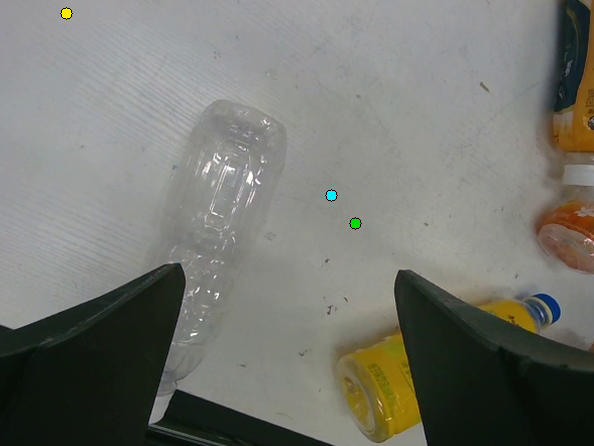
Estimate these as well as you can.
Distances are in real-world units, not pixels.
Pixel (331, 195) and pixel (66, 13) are 21.4 cm apart.
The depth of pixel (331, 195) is 31.8 cm.
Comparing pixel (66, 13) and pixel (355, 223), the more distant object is pixel (355, 223).
